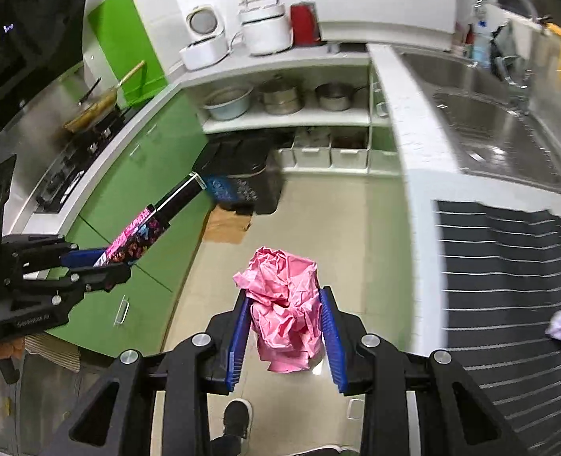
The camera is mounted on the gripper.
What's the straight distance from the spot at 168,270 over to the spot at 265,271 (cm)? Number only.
115
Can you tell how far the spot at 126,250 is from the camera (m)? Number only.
0.16
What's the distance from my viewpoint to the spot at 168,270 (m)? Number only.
1.11
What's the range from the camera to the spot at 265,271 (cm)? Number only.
11
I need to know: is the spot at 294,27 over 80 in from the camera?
no
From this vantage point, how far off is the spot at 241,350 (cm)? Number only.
8
